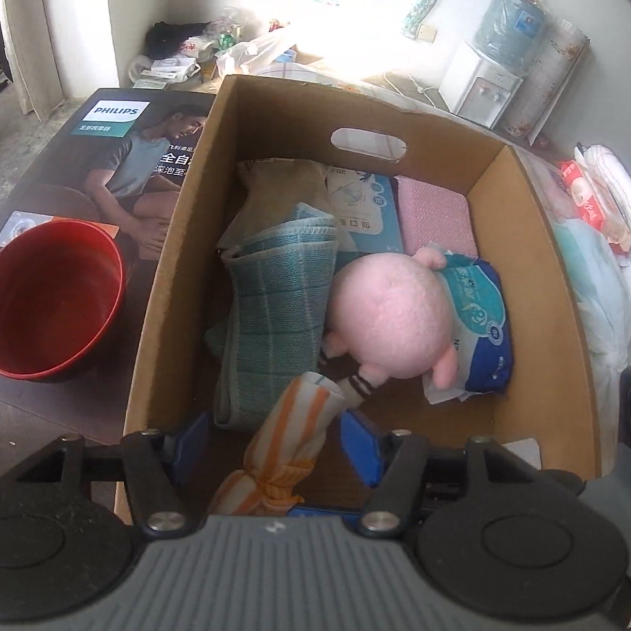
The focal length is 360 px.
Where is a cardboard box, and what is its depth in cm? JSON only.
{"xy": [261, 117], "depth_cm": 29.6}
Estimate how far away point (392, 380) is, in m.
0.27
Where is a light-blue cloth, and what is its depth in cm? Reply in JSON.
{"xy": [280, 270], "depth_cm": 23.1}
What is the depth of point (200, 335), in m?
0.25
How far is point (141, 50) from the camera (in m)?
1.12
